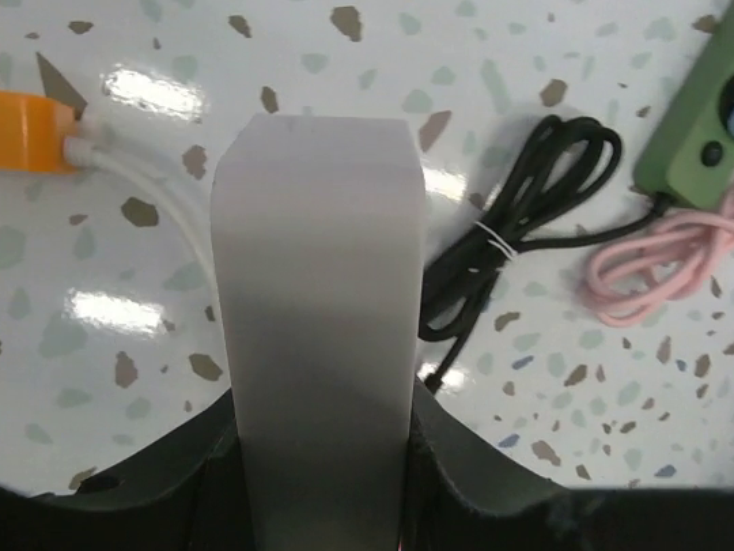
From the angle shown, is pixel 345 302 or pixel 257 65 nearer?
pixel 345 302

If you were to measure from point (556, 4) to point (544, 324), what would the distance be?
0.195 metres

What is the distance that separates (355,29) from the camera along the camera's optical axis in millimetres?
282

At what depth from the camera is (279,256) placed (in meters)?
0.079

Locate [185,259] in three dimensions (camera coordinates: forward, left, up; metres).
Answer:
(0.284, 0.097, 0.009)

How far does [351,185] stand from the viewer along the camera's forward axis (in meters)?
0.078

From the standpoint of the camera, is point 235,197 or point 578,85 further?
point 578,85

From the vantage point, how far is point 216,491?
79 millimetres

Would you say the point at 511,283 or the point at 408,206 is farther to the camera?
the point at 511,283

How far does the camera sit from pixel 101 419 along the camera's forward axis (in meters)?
0.289

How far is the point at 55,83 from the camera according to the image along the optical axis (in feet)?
0.825

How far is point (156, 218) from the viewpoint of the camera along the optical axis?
0.276 meters

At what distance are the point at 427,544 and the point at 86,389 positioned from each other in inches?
10.40

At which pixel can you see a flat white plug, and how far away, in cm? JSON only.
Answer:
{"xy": [317, 335], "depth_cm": 8.5}

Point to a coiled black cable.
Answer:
(518,226)

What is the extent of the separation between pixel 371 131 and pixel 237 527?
0.074 m

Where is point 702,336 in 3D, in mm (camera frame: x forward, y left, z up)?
(390, -249, -45)

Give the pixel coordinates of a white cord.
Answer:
(144, 178)

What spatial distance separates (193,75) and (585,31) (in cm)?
22.7

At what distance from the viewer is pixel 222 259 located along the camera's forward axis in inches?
3.09
